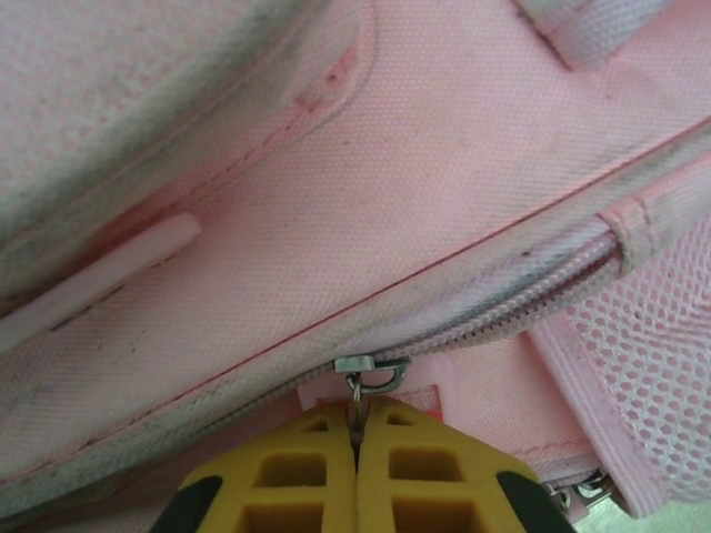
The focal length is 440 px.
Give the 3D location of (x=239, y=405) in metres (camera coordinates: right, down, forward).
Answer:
(-0.018, 0.022, 0.070)

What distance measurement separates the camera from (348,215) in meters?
0.066

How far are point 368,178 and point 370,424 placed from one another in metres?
0.044

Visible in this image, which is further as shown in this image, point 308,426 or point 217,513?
point 308,426

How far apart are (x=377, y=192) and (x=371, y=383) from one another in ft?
0.130

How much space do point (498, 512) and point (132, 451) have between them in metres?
0.055

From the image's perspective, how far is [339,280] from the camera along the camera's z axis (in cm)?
6.5

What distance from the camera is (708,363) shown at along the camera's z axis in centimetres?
8.8

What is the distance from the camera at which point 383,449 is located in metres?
0.070

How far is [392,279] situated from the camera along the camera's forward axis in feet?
0.213

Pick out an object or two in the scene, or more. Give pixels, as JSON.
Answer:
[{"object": "slider", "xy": [372, 368]}]

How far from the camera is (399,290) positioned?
6.5cm

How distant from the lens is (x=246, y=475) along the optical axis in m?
0.064

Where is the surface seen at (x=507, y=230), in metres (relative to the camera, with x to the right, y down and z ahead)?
(0.024, -0.005, 0.066)

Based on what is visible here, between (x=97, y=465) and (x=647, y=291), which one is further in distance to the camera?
(x=647, y=291)

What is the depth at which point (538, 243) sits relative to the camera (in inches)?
2.61

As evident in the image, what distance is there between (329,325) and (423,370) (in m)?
0.037
